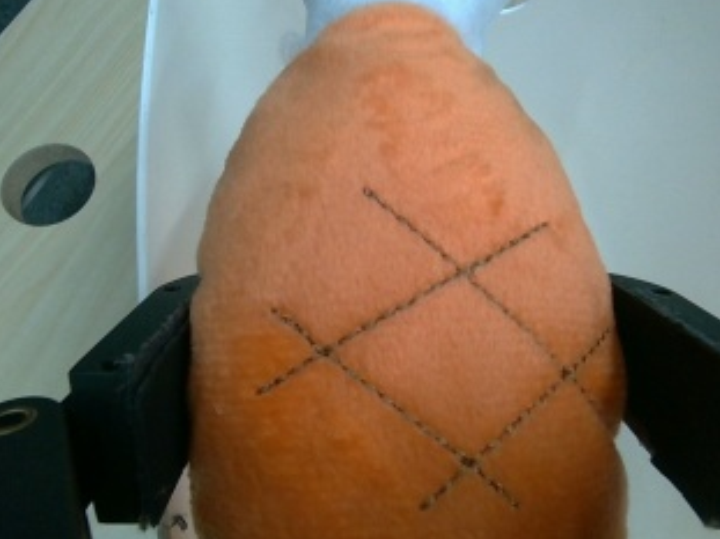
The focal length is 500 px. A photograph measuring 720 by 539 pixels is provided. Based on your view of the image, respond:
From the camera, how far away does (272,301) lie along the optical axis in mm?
69

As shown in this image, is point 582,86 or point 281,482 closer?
point 281,482

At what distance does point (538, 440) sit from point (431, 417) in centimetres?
1.5

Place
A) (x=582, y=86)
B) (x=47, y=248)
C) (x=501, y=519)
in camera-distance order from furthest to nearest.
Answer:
(x=47, y=248) → (x=582, y=86) → (x=501, y=519)

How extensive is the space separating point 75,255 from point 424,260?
0.796 ft

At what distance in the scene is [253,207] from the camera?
7.4 centimetres

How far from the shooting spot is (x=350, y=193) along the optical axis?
0.229ft

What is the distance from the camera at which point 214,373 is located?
0.07 meters

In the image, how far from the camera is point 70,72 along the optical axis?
288mm

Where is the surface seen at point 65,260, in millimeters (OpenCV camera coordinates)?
(-150, -5, 254)

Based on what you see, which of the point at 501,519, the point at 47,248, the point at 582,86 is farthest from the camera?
the point at 47,248

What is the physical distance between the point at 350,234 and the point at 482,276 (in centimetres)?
1.9

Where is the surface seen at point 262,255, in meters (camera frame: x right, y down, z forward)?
(-0.014, -0.002, 0.071)

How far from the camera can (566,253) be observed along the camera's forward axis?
0.07 meters

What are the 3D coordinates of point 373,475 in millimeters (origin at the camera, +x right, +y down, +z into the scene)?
(2, 26, 63)

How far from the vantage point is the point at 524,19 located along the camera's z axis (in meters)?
0.22

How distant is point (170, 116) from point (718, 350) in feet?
0.40

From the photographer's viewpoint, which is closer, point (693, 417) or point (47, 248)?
point (693, 417)

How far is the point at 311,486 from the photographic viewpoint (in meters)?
0.06

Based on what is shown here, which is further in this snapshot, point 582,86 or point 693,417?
point 582,86

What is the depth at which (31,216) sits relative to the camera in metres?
0.28

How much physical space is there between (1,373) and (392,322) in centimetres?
24.7

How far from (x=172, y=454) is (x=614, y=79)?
234 millimetres
